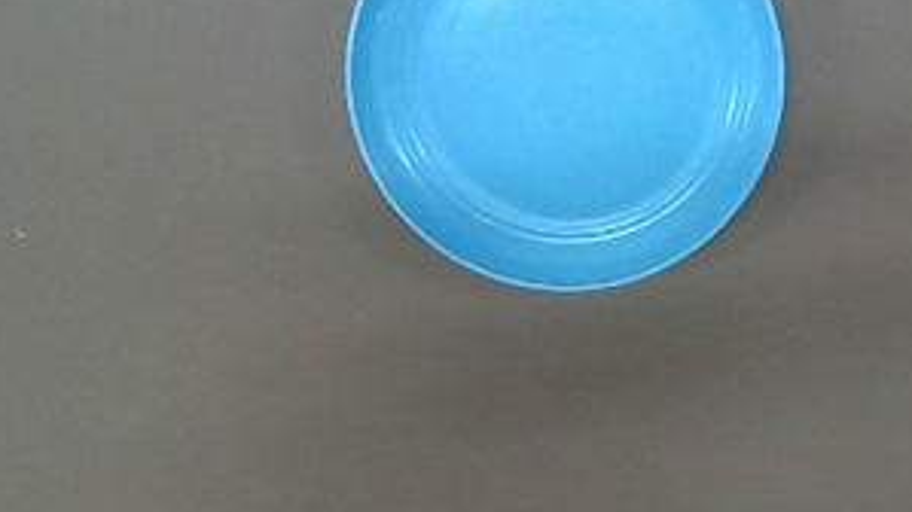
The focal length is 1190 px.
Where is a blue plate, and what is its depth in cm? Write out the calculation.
Pixel: (565, 59)
Edge pixels: (349, 74), (782, 74)
Apparent size = 782 - 349 = 433 px
Physical size ≈ 19.6 cm
Distance from the camera = focal length × physical size / apparent size = 1190 × 19.6 / 433 = 53.9 cm
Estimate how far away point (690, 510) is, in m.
0.600
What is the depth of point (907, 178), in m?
0.570
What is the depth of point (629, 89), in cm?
55.5
